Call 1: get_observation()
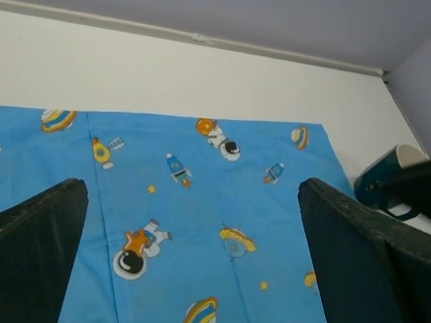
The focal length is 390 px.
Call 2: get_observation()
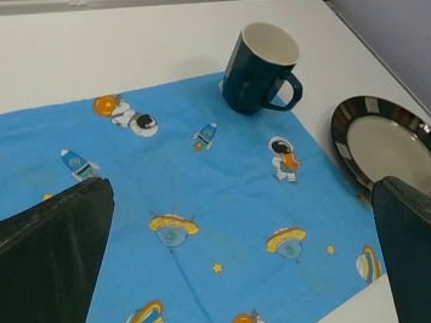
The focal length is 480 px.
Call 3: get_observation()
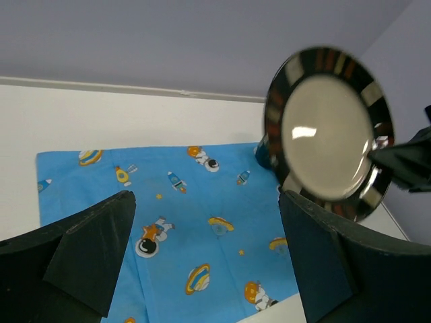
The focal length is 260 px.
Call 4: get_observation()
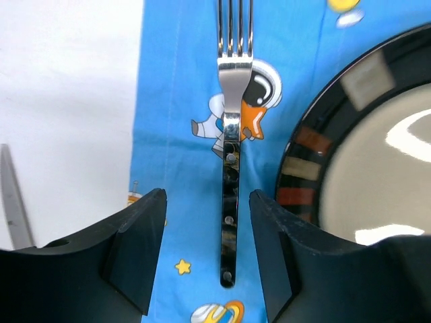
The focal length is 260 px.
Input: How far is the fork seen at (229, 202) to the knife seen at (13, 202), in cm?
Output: approx. 18.7 cm
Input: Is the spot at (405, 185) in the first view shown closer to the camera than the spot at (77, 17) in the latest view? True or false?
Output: false
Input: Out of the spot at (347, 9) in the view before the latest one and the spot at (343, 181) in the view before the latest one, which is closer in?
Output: the spot at (343, 181) in the view before the latest one
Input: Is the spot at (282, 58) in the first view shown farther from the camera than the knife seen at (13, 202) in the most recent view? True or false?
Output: true
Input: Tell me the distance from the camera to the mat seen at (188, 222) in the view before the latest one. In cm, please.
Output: approx. 49.1 cm
